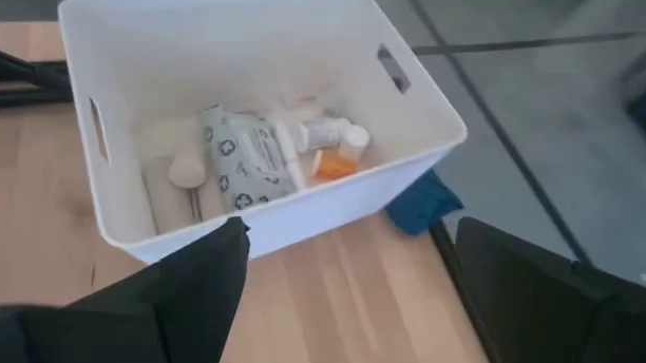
Looking through the camera, the spot at pixel <530, 49> is about 2.35 meters away.
The range from the camera to the spot at pixel <520, 175> is 1.77 meters.
Looking at the spot at pixel <599, 25> and the spot at pixel <573, 228>, the camera sits closer to the spot at pixel <573, 228>.
